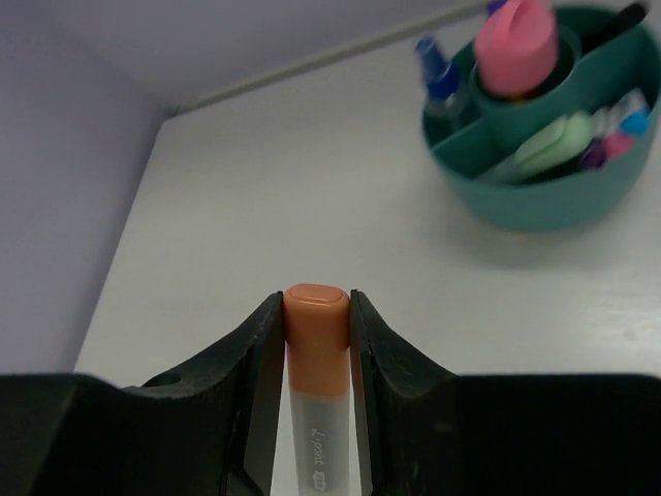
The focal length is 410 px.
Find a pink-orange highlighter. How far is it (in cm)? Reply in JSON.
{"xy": [315, 309], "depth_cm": 13.5}
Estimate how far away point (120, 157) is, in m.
0.689
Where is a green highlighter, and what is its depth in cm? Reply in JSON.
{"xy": [565, 138], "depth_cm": 22.4}
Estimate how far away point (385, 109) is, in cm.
46.8
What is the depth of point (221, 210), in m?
0.558
